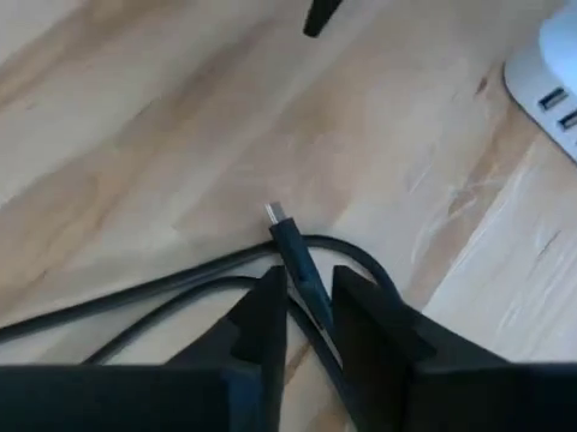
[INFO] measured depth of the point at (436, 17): 17.6 cm
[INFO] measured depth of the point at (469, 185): 15.4 cm
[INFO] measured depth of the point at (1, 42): 14.0 cm
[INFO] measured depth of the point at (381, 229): 14.3 cm
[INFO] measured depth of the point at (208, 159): 14.0 cm
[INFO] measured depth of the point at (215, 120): 14.5 cm
